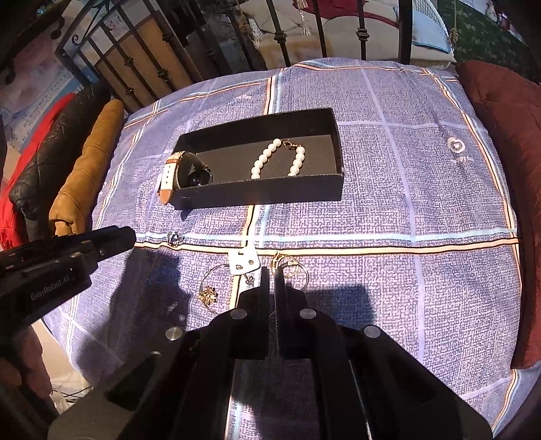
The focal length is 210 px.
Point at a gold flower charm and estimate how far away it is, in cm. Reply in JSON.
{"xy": [209, 293], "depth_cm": 18.6}
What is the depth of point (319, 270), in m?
0.172
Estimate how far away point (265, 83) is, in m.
0.292
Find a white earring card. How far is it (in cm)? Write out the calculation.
Position in the image: (244, 260)
Edge pixels: (228, 264), (258, 257)
Apparent span = √((258 - 228)² + (264 - 257)²) = 31 px
Real span ≈ 3.0 cm
Distance = focal length × real span / apparent span = 210 × 3.0 / 31 = 20.3 cm
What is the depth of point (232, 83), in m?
0.353
